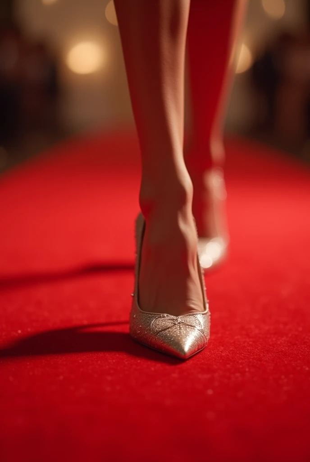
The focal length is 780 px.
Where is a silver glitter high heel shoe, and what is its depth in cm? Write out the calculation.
Pixel: (165, 324)
Edges: (136, 221), (189, 357)
Size in pixels = √((189 − 136)² + (357 − 221)²) = 146 px
Actual size ≈ 14.5 cm
Distance = focal length × actual size ÷ size in pixels = 780 × 14.5 ÷ 146 = 77.5 cm
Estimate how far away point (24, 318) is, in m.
0.876
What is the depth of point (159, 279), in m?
0.809
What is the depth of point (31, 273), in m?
1.058
